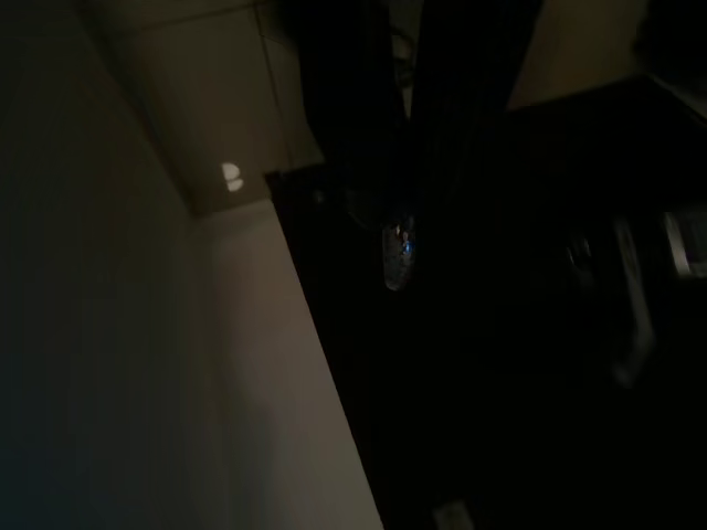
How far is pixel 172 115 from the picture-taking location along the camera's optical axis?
818 mm

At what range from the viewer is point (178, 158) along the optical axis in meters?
0.86

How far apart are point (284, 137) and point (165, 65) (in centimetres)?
25.2

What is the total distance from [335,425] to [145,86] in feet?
2.29

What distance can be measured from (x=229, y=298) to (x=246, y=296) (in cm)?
3.4

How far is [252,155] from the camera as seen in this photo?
35.90 inches

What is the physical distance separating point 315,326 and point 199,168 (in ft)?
1.33

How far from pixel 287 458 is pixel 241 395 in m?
0.14

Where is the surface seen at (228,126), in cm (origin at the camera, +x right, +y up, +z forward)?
(-25.1, 28.4, 85.5)

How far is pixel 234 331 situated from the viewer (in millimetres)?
815

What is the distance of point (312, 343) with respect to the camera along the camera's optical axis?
811mm

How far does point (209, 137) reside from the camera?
0.86 metres

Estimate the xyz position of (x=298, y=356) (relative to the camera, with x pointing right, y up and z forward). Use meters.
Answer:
(-0.104, -0.157, 0.800)

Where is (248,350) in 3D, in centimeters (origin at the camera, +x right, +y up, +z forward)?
(-19.8, -14.8, 80.1)

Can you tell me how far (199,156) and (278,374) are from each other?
1.517 ft

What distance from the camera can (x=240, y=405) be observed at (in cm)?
76.2

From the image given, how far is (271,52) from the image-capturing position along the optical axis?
31.75 inches

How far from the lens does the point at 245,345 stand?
80.6cm
